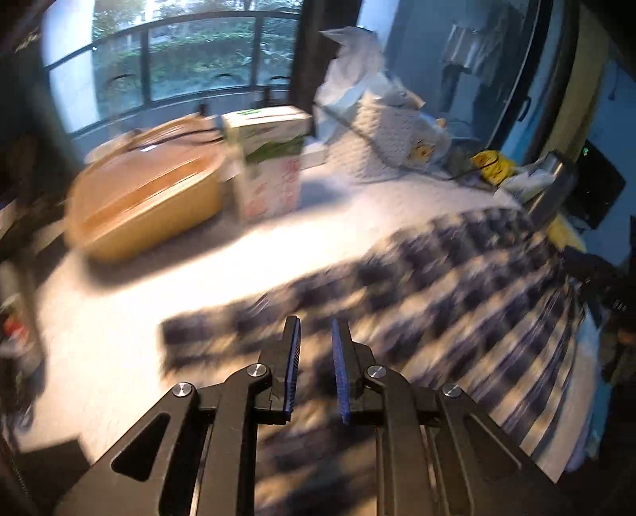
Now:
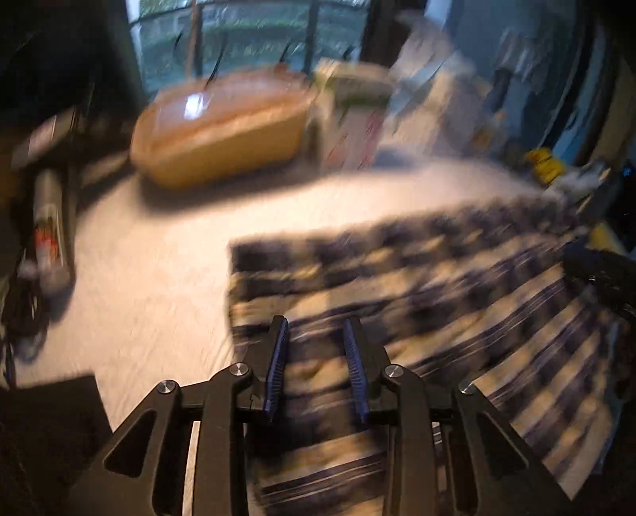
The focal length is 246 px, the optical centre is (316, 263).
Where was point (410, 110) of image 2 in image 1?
[339, 135]
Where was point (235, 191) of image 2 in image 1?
[166, 255]
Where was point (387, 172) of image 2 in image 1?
[314, 209]
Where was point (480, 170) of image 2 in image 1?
[421, 185]
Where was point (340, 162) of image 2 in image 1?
[261, 211]
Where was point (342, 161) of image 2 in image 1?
[264, 209]
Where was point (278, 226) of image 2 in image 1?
[205, 289]
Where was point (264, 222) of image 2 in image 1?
[192, 286]
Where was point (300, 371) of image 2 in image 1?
hidden
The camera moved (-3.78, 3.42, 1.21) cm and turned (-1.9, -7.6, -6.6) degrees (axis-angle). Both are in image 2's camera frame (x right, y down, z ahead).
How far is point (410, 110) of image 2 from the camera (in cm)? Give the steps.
Match in image 1: (339, 135)
Lens distortion: too large to triangulate
Depth by eye ≈ 25.7 cm
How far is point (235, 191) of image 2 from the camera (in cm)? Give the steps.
Match in image 1: (166, 255)
Lens distortion: too large to triangulate
Depth by eye ≈ 20.2 cm
